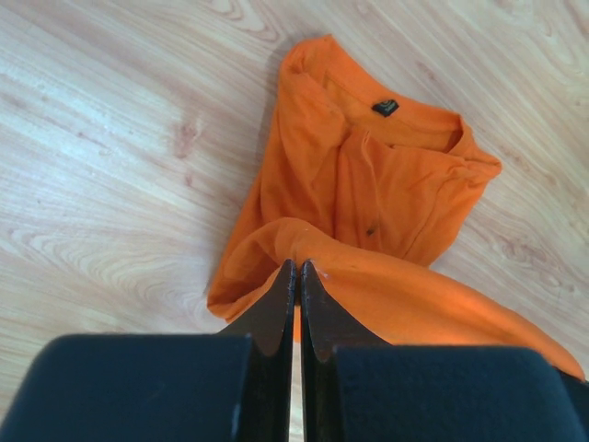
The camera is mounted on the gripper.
Q1. depth of point (148, 184)
(Unit: metres)
A1. 0.264 m

Q2. the depth at point (512, 208), in metres?
A2. 0.399 m

Q3. what is distance of point (16, 180) to the camera
(Unit: metres)
A3. 0.235 m

